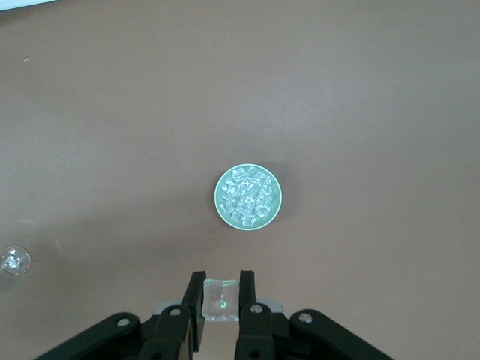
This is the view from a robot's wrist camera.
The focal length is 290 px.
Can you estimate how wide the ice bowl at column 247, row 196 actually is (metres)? Roughly 0.135 metres.
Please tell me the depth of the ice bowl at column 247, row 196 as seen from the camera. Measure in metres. Maybe 0.589 metres.
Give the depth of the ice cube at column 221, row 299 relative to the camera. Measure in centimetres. About 14.1 centimetres.
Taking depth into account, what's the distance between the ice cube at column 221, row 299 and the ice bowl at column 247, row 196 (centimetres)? About 44.9 centimetres, straight-line.
